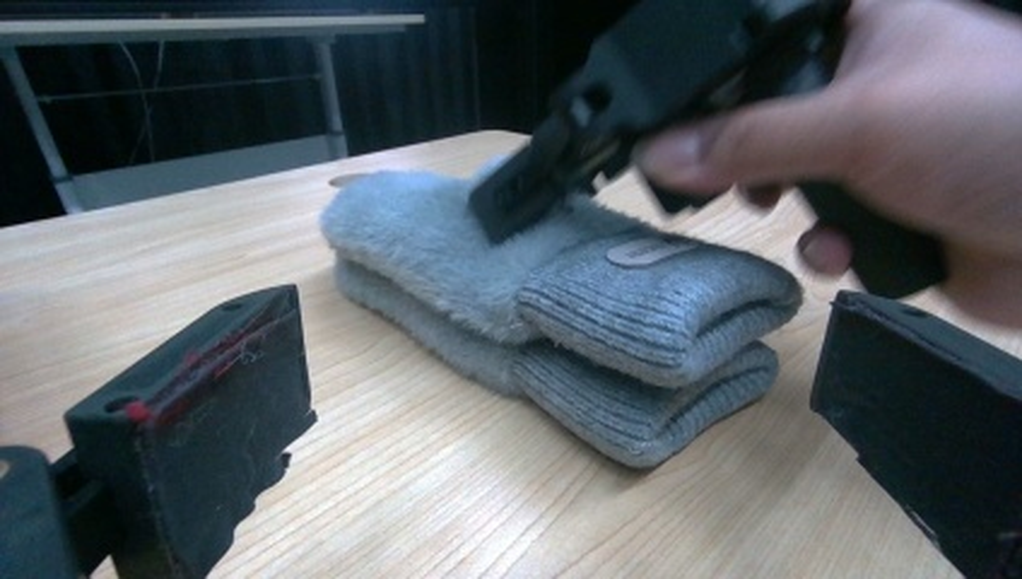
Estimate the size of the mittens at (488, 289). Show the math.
True size ≈ 20.1 cm
Edges: (323, 232), (767, 386)
Size in the image = sqrt((767 - 323)^2 + (386 - 232)^2) = 470 px
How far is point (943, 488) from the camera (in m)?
0.070
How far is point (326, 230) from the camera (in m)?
0.247
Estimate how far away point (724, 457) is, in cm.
17.4
